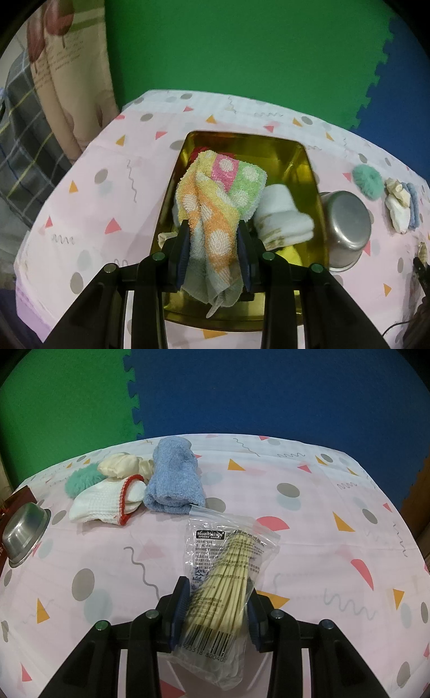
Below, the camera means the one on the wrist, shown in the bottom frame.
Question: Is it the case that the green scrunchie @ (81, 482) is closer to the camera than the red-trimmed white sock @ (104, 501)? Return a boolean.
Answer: false

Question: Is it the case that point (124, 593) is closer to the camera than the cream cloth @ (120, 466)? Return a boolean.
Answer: true

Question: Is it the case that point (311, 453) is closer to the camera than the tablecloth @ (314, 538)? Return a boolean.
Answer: false

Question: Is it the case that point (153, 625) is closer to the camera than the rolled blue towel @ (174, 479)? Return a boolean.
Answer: true

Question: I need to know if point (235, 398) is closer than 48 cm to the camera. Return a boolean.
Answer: true

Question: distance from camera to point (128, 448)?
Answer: about 323 mm

